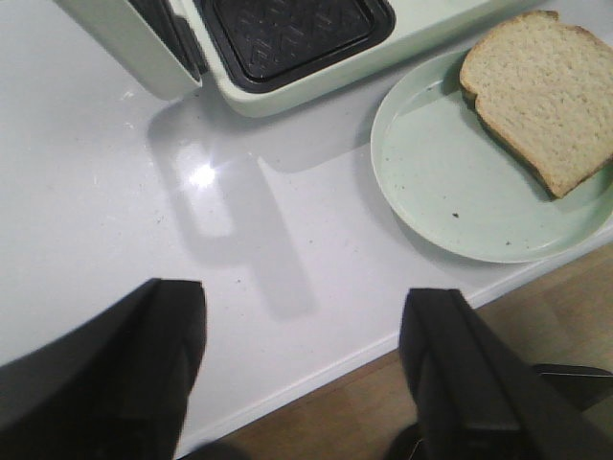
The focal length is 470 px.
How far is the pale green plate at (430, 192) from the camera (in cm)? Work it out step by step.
True span ≈ 17.8 cm
Edges: (385, 96), (575, 246)
Span in pixels = √((575 - 385)² + (246 - 96)²) = 242 px
Distance from the camera = focal length × true span / span in pixels = 470 × 17.8 / 242 = 34.6 cm
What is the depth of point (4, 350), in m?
0.354
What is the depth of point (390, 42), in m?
0.352
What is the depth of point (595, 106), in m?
0.356
